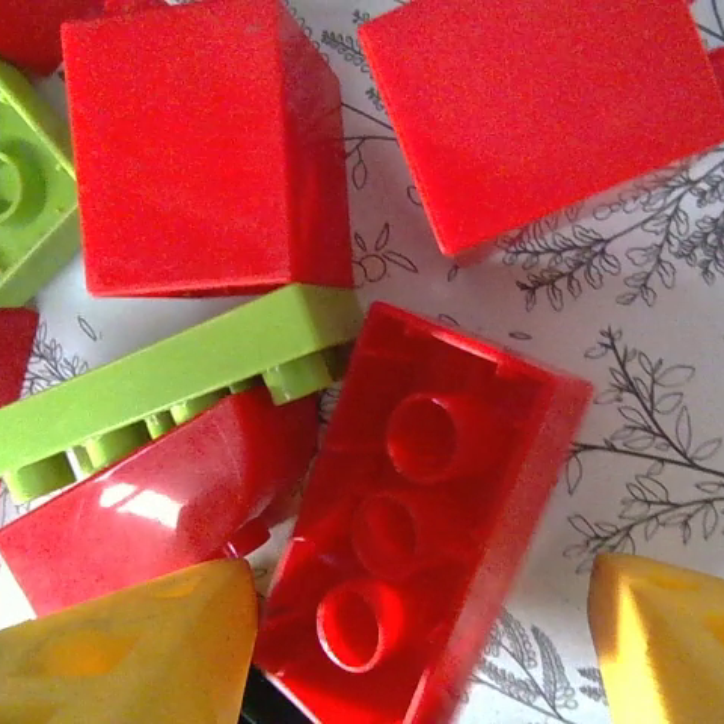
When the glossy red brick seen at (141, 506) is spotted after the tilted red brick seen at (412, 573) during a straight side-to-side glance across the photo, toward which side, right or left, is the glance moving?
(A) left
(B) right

(A) left

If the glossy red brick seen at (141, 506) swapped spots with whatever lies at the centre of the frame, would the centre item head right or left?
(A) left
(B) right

(A) left

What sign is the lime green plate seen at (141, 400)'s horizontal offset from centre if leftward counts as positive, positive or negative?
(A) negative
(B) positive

(B) positive

